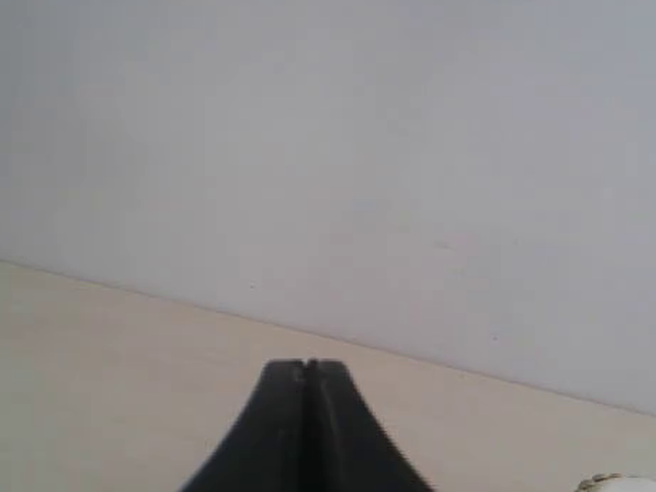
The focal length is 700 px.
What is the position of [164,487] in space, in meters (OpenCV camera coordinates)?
(-0.105, 0.155, 0.455)

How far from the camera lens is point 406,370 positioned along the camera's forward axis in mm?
688

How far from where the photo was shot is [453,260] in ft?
2.22

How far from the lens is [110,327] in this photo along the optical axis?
62.2 centimetres

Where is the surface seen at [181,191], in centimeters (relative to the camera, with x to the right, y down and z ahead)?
(-13.8, -5.2, 65.4)

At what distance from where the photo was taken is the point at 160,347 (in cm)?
61.2

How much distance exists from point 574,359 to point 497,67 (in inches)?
12.03

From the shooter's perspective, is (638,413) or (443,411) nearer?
(443,411)

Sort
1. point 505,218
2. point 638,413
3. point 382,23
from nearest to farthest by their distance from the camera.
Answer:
point 382,23
point 505,218
point 638,413

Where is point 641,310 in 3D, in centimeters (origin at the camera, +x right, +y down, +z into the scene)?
(30.0, 6.2, 69.1)

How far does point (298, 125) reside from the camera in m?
0.63

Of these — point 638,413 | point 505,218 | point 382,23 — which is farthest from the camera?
point 638,413

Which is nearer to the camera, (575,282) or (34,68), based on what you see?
(34,68)

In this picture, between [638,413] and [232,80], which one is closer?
[232,80]

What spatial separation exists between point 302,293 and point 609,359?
1.022 feet

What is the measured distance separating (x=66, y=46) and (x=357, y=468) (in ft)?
1.98

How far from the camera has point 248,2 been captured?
0.58 metres

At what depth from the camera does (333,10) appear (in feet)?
1.92

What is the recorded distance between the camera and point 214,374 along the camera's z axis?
0.59 meters

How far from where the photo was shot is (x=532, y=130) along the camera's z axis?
623 mm

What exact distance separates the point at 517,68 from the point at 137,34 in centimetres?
32.8

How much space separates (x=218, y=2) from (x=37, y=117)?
0.651 feet

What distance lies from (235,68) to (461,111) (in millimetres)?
202
